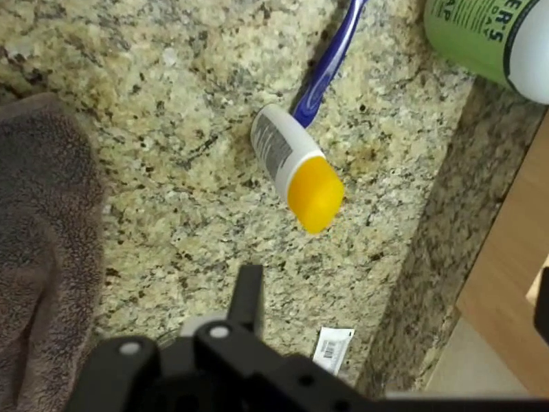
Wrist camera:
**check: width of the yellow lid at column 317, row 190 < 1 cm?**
No.

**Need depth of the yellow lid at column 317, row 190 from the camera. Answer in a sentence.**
It's 27.6 cm away.

